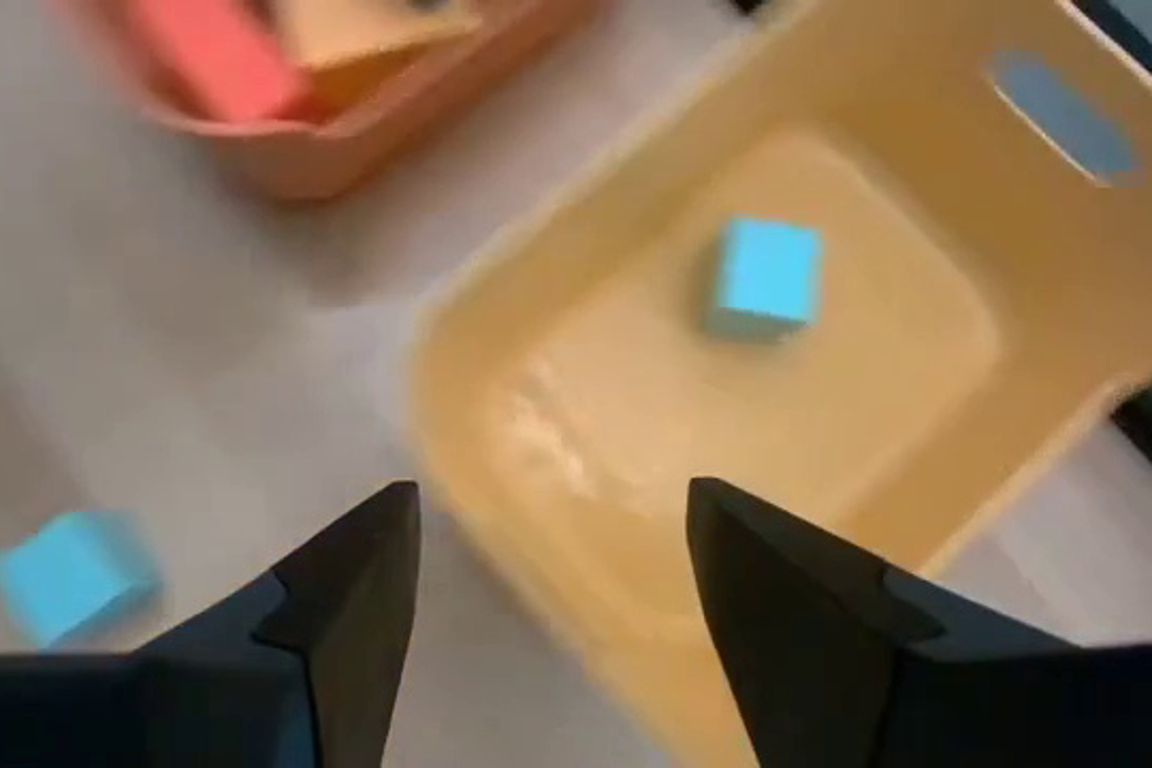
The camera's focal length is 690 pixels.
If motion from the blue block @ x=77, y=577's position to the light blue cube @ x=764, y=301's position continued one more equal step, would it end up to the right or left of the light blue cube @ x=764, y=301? right
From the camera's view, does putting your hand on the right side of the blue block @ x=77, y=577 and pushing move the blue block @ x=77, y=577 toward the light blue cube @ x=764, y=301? no
